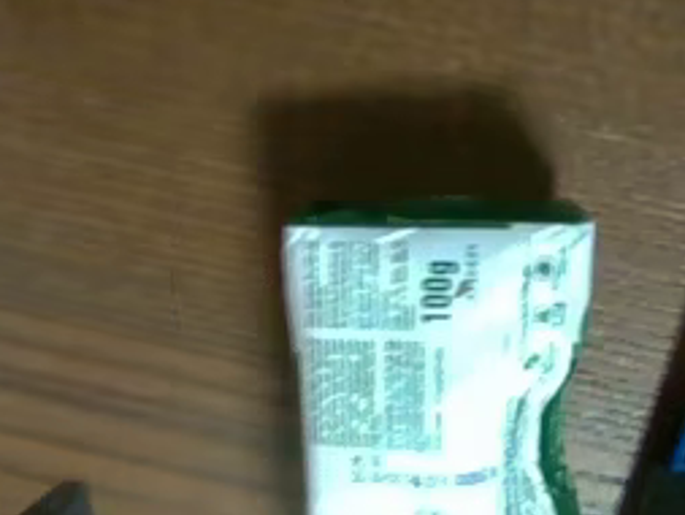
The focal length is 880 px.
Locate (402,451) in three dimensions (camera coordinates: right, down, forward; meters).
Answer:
(0.010, 0.034, 0.158)

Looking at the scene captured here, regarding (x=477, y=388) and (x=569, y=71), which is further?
(x=569, y=71)

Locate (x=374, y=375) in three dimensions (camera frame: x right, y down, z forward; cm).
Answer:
(0.6, 2.1, 15.7)

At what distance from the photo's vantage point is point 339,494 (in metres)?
0.161

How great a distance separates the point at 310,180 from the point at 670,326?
0.272ft

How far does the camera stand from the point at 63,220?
18.3cm

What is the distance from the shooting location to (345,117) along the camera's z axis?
0.179 m

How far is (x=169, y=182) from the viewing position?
0.182 metres

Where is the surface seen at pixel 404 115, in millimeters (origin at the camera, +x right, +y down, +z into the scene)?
(13, -29, 179)

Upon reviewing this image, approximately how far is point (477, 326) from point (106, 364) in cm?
8.3

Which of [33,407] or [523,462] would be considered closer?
[523,462]

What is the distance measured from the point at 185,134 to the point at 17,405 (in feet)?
0.230

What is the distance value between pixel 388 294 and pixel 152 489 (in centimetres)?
7.9

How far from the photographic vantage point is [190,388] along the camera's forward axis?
0.628 feet

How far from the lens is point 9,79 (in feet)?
0.579

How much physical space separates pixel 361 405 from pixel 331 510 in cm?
2.1

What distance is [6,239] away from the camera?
0.603 ft

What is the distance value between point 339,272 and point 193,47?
0.057 metres

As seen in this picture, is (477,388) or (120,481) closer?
(477,388)

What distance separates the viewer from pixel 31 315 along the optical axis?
7.39 inches

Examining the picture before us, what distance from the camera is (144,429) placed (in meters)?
0.193
